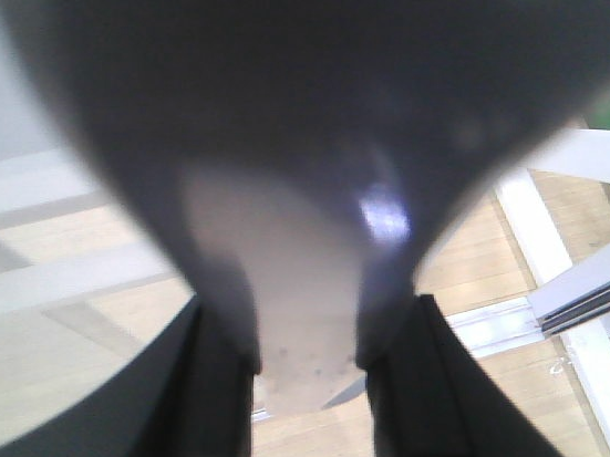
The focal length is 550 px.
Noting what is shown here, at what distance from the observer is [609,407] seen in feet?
3.04

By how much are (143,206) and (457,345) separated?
5.96 inches

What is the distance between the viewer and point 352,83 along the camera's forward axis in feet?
0.36

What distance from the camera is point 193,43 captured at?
9.5 centimetres

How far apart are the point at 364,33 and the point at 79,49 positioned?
0.240 ft

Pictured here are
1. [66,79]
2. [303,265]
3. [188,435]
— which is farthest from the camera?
[66,79]

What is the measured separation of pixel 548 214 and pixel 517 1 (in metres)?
1.07

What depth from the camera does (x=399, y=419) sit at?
8.9cm

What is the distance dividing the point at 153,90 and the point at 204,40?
1.8 centimetres

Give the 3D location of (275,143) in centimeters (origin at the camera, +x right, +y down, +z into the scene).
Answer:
(-0.6, -1.8, 11.5)

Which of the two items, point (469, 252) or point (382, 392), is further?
point (469, 252)

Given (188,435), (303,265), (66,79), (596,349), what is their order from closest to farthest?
(188,435), (303,265), (66,79), (596,349)

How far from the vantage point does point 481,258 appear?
1.06 m

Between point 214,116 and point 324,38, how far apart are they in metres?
0.03

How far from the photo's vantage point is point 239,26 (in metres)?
0.09

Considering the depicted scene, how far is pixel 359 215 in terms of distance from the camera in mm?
132

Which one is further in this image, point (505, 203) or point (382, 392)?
point (505, 203)

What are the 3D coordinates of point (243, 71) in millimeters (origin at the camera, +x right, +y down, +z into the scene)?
(-12, -30, 102)

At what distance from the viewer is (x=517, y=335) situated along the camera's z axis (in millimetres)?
996

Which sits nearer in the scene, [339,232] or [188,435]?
[188,435]

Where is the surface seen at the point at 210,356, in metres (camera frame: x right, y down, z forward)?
(-0.017, 0.023, 0.101)

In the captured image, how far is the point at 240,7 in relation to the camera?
81 millimetres

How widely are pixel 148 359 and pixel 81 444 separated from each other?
23mm
